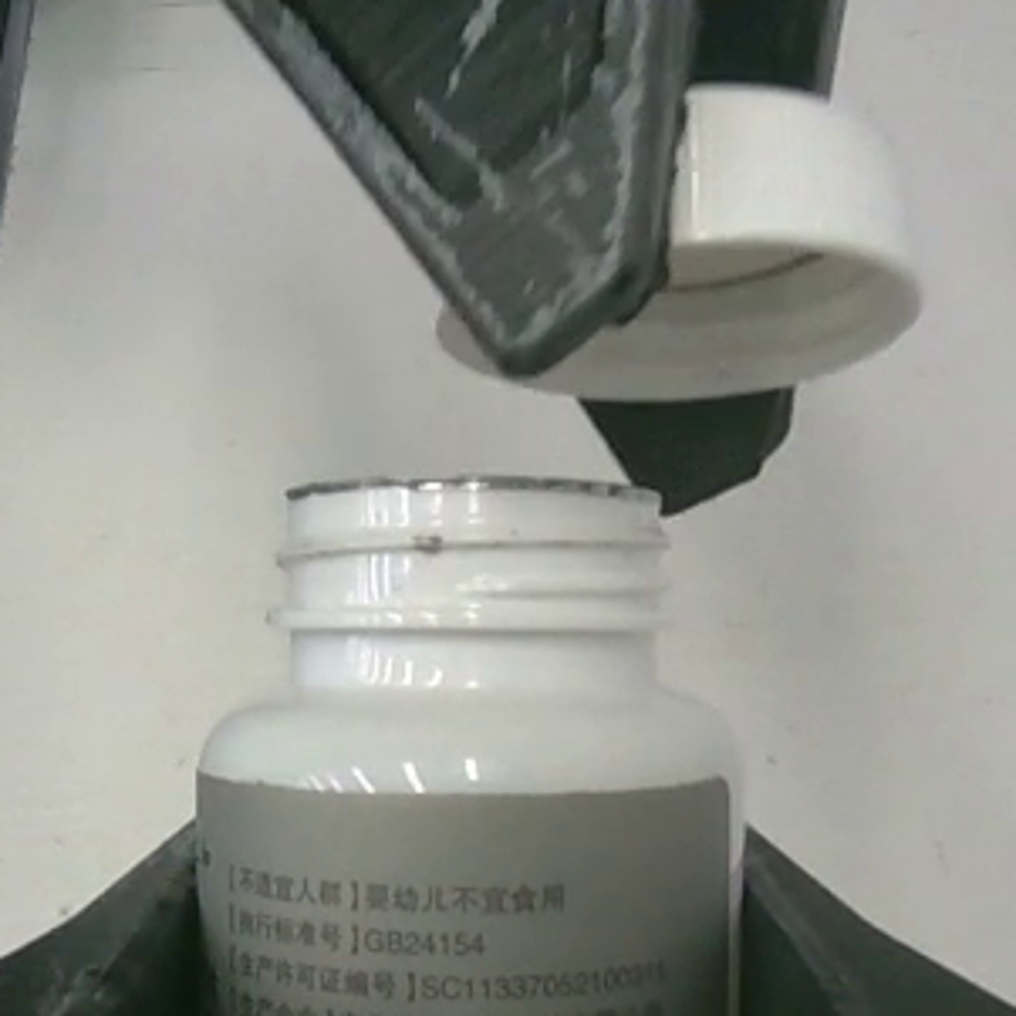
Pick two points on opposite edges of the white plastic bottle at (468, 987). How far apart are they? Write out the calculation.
Real size ≈ 4.5 cm
Edges: (207, 987), (730, 987)
Size in the image = 730 - 207 = 523 px
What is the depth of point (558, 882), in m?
0.100
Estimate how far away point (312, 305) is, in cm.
43.8
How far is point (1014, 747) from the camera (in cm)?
36.0
